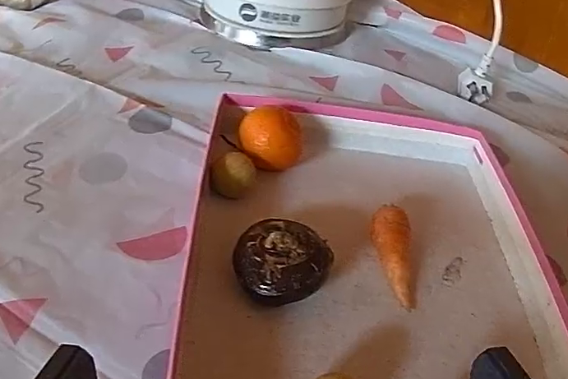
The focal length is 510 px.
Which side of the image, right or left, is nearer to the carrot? Right.
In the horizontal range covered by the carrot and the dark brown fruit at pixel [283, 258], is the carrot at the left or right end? Right.
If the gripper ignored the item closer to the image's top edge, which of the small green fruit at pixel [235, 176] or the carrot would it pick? The carrot.
